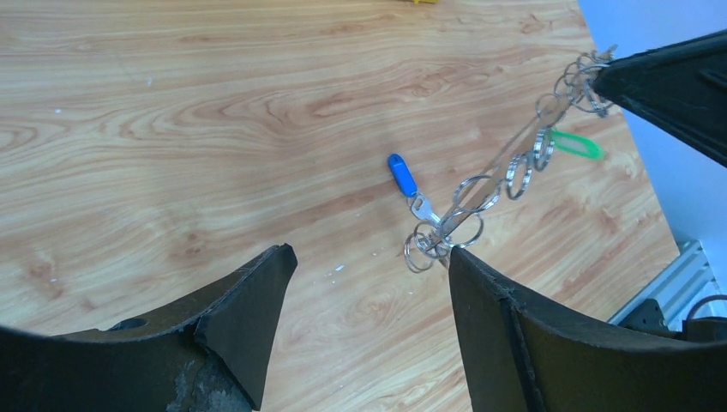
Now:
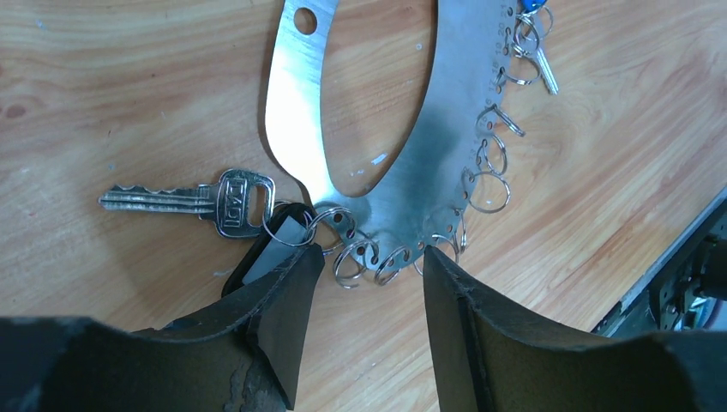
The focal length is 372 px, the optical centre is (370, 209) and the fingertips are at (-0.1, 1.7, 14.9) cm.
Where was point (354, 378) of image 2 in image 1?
[330, 393]
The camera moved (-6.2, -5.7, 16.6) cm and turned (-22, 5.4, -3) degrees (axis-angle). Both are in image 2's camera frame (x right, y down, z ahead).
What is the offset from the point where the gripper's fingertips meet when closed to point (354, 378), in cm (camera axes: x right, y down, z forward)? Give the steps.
Match in image 1: (330, 393)
Lens distortion: small
With the camera's turn undone = (330, 393) rotated by (22, -5.4, 3) degrees = (294, 236)
Disparity in y = 236 - 378 = -142 px
Pixels from centre = 236 - 209 = 27 px
Depth = (focal length × move down - pixels from centre × move ahead) / disparity = (372 × (-5.7) - 27 × 16.6) / (-142) = (-2120.4 - 448.2) / (-142) = -2568.6 / (-142) = 18.1 cm
Right of the camera = (x - centre x) × depth / focal length = (354 - 370) × 18.1 / 372 = -0.8 cm
Down from the camera = (y - centre y) × depth / focal length = (378 - 209) × 18.1 / 372 = 8.2 cm
From the fingertips = (right, down, depth) - fingertips = (-0.8, 8.2, 18.1) - (-0.1, 1.7, 14.9) = (-0.7, 6.5, 3.2) cm
Between the fingers? no
